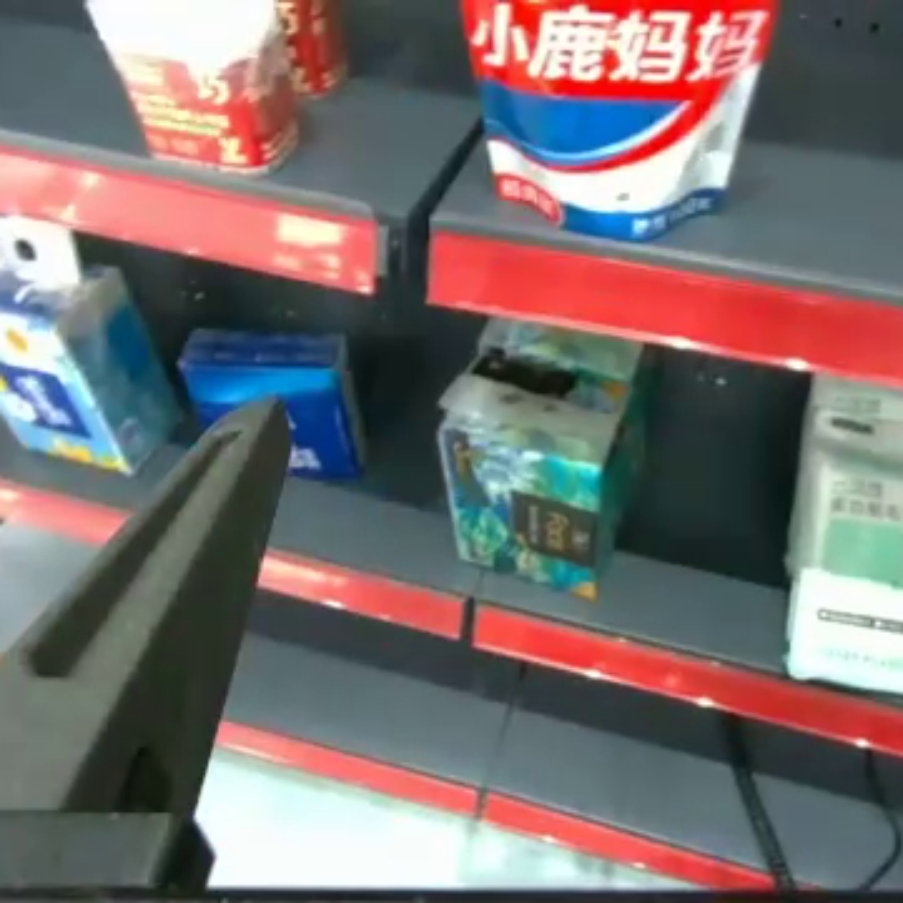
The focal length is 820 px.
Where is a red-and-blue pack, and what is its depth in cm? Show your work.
Position in the image: (613, 76)
Opposite edges: (485, 120), (743, 120)
Size in pixels = 743 - 485 = 258 px
True size ≈ 12.8 cm
Distance from the camera = focal length * true size / size in pixels = 820 * 12.8 / 258 = 40.7 cm
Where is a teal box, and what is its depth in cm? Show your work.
Position in the image: (56, 347)
Opposite edges: (20, 279), (106, 468)
Size in pixels = sqrt((106 - 20)^2 + (468 - 279)^2) = 208 px
True size ≈ 18.4 cm
Distance from the camera = focal length * true size / size in pixels = 820 * 18.4 / 208 = 72.5 cm
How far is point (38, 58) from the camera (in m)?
0.525
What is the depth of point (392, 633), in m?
1.057
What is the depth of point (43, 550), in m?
1.110
